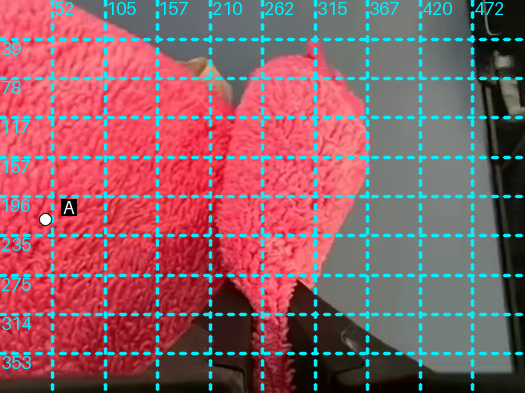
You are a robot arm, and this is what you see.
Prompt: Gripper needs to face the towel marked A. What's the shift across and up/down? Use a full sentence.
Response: Along its own axes, the gripper should go toward the towel marked A by 5.4 cm to the left and 2.2 cm up.

